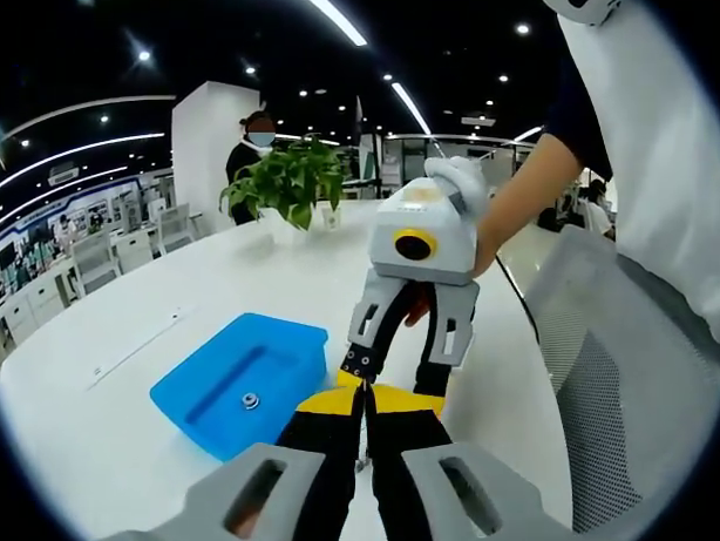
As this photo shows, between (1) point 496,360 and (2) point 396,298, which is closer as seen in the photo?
(2) point 396,298

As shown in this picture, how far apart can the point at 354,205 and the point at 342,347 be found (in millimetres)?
1357

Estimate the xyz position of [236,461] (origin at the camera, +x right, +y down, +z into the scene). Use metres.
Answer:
(-0.032, 0.050, 0.044)

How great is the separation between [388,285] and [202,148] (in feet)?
11.078

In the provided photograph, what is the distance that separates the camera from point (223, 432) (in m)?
0.169

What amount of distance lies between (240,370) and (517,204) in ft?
1.166

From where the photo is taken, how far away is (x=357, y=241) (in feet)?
2.482

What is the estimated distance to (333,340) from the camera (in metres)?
0.313

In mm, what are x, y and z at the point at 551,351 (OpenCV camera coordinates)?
(290, 121, 276)

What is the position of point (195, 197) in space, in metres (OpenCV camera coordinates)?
(-2.186, -0.972, 2.658)

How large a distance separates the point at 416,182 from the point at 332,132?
228.91 inches

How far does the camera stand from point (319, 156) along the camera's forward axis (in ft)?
2.193

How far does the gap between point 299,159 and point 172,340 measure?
1.893ft

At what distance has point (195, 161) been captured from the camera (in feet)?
8.177

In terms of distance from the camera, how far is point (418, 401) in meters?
0.087

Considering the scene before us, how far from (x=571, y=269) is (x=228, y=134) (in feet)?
11.938

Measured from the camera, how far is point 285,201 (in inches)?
24.92

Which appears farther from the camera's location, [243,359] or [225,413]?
[243,359]

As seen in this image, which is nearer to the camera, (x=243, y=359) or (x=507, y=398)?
(x=507, y=398)

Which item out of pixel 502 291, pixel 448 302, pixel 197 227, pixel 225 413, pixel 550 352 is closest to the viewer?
pixel 448 302

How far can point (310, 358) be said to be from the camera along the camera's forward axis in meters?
0.221

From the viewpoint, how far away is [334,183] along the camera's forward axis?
674 mm

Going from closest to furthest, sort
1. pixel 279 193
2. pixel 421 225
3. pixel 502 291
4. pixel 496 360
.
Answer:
pixel 421 225
pixel 496 360
pixel 502 291
pixel 279 193
